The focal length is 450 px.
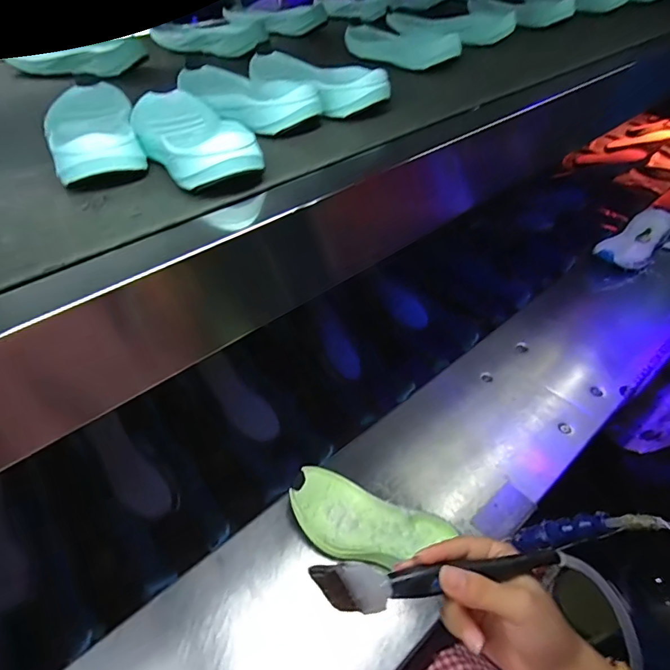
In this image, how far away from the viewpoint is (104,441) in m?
0.684

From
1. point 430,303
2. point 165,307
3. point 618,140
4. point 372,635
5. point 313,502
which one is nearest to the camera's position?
point 372,635

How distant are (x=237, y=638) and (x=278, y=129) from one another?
560mm

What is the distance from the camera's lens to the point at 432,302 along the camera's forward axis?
98.3 cm

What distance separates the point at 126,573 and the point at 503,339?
0.732 meters

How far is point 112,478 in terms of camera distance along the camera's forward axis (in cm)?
67.7

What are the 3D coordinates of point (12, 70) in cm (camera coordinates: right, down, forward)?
(-47.9, -39.3, 66.7)

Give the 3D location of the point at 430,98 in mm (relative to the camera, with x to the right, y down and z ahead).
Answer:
(141, -346, 659)

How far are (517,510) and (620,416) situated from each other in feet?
1.249

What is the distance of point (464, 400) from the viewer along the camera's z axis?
0.741 m

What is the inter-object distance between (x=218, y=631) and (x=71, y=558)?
25.7 centimetres

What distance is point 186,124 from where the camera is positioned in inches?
18.49

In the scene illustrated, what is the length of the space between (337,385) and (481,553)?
506 mm

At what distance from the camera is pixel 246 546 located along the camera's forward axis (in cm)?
57.2

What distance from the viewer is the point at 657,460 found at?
781 mm

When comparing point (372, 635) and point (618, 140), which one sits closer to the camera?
point (372, 635)

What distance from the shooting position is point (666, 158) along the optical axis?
159.3 centimetres

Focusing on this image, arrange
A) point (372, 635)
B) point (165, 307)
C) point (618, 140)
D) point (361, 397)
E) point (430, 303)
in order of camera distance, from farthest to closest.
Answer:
point (618, 140)
point (430, 303)
point (361, 397)
point (165, 307)
point (372, 635)

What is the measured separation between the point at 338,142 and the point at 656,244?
34.99 inches

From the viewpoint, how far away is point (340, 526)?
1.863 ft

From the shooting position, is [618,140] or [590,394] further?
[618,140]

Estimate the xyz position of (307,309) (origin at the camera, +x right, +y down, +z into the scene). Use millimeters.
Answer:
(-53, -47, 849)
